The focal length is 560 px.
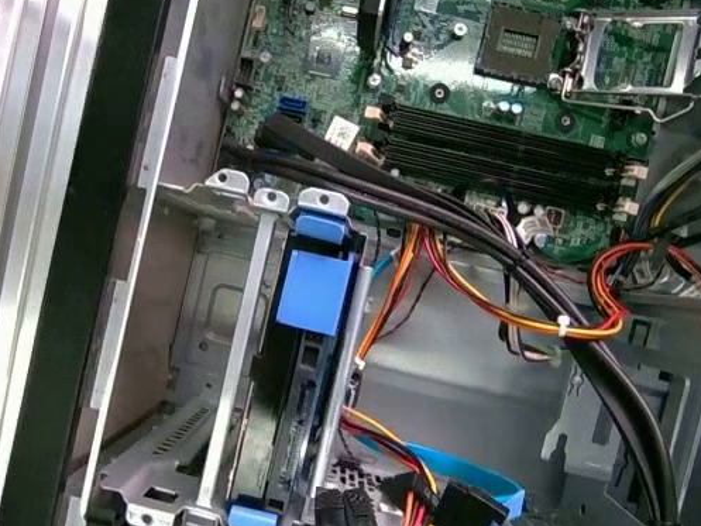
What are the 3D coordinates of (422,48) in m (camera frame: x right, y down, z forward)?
(0.042, -0.125, 0.336)

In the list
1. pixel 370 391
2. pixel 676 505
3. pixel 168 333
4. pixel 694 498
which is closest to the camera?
pixel 676 505

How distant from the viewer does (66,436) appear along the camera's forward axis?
0.17m

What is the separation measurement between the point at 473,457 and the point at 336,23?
0.28 metres

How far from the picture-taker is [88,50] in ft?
1.15

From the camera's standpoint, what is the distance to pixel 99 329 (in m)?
0.18

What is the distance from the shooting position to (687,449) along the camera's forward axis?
23.7cm

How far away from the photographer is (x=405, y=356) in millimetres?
348

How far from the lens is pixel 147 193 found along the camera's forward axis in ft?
0.60

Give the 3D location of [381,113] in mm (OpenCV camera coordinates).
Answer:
(17, -83, 318)

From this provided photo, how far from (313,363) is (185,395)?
17.7cm

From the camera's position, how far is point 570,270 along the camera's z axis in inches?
13.33

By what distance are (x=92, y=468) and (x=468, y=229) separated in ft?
0.62

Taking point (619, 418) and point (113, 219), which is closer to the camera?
point (113, 219)

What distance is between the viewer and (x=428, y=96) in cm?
33.5

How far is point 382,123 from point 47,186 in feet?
0.71

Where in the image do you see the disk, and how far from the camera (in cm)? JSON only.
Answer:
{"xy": [295, 405], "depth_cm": 19.5}

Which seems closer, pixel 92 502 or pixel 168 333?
pixel 92 502
